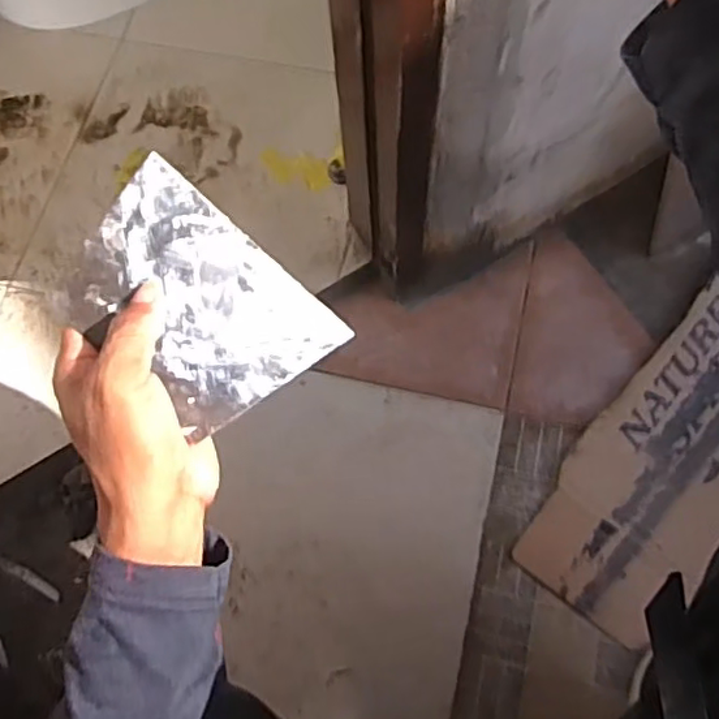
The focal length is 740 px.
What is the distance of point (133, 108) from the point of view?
3.446 ft

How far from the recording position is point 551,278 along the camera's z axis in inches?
38.00

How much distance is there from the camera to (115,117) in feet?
3.440

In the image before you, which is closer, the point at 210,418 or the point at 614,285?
the point at 210,418

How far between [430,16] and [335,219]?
44.9 centimetres

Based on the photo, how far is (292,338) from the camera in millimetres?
388

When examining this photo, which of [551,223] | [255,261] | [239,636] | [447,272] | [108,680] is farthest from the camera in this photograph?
[551,223]

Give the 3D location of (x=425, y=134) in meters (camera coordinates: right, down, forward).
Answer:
(0.059, -0.200, 0.658)

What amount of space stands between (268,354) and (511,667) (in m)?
0.577

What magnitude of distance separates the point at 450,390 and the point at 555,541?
0.214 meters

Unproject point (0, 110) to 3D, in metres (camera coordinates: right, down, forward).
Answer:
(-0.519, -0.361, 1.068)

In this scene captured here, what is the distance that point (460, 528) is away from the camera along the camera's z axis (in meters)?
0.856

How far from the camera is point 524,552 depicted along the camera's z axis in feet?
2.735

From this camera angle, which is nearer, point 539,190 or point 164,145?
point 539,190

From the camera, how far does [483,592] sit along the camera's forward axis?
32.66 inches

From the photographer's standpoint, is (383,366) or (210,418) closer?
(210,418)

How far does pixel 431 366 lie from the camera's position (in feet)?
3.004

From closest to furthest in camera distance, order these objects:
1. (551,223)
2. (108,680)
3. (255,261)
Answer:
(108,680) < (255,261) < (551,223)

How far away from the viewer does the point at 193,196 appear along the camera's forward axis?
0.407 metres

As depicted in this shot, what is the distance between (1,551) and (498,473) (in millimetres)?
603

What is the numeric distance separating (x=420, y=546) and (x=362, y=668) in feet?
0.478

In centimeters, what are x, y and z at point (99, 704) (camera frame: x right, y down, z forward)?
(-12.4, 16.4, 35.1)

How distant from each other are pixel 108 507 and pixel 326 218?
663 millimetres
